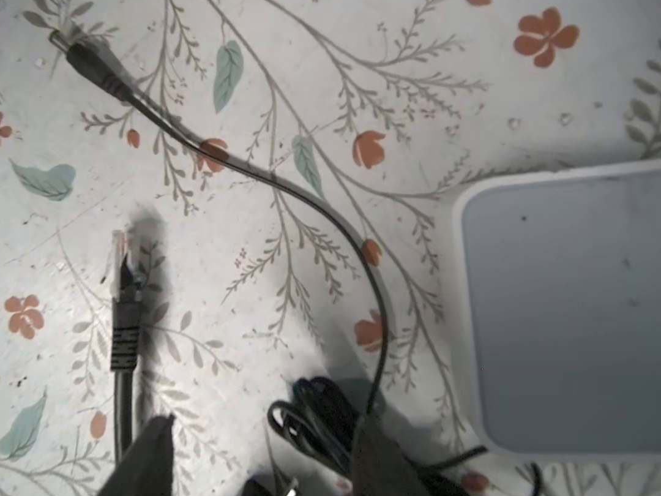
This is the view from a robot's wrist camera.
### Please estimate how far the spot at pixel 7,108 lies from the spot at pixel 504,241. Measure in centimetres. Answer in JSON.
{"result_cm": 17.6}

### Would the spot at pixel 7,108 be more than 31 centimetres from the camera in this shot? Answer in JSON.
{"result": false}

### Guess how far the spot at pixel 367,9 is from the lens. Measure in centimetres. Answer in JSON.
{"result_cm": 13.3}

### How far is the spot at pixel 367,9 to the spot at pixel 384,375? Measure in centimetres. Answer in JSON.
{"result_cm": 11.2}

### Depth of the spot at pixel 640,108 from the viewer? Measure in centimetres. Answer in JSON.
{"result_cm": 13.5}

